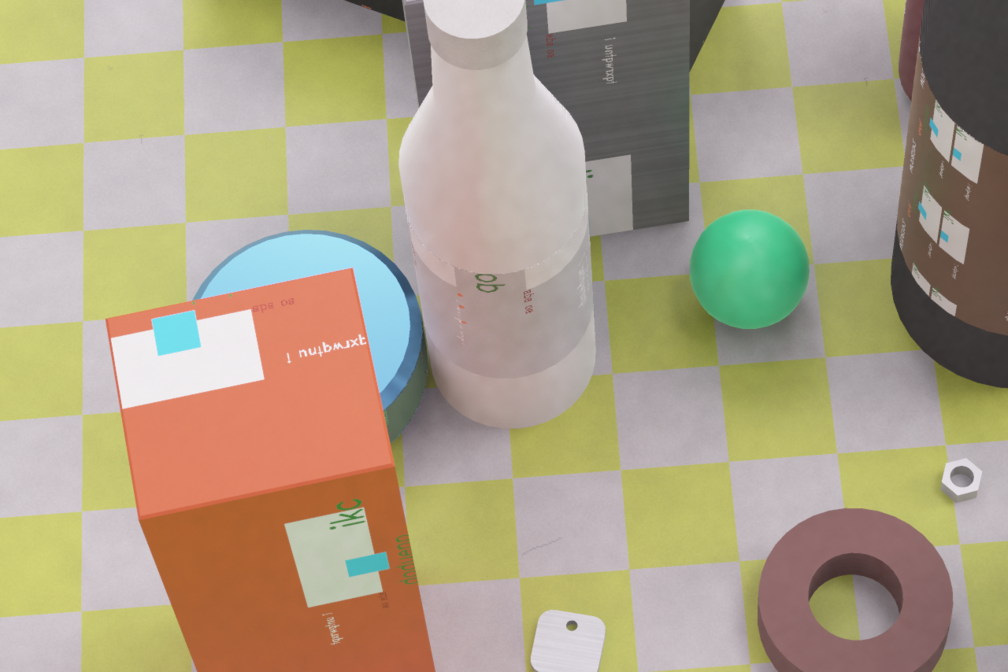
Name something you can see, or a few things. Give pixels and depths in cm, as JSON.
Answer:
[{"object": "ball", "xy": [749, 269], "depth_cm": 106.8}]

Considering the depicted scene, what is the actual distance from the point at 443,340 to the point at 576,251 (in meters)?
0.068

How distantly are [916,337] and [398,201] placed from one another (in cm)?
19.8

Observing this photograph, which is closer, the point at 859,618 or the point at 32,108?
the point at 859,618

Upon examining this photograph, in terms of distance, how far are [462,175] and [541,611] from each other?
18.1 centimetres

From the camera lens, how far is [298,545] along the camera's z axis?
878mm

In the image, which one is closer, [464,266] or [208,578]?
[208,578]

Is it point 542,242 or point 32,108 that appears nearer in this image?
point 542,242

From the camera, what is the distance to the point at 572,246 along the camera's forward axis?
99.8 centimetres

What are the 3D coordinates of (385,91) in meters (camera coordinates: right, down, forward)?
(-0.045, -0.093, 1.158)

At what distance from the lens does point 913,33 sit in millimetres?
1103

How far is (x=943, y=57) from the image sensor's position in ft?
3.084

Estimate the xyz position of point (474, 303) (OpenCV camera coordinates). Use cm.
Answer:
(-1.0, -1.1, 100.7)

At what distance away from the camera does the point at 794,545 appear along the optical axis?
1042mm

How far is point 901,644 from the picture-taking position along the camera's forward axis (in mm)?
1023

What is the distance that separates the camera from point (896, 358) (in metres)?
1.094

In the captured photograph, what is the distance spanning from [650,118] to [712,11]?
112mm

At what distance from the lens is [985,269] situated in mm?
1017
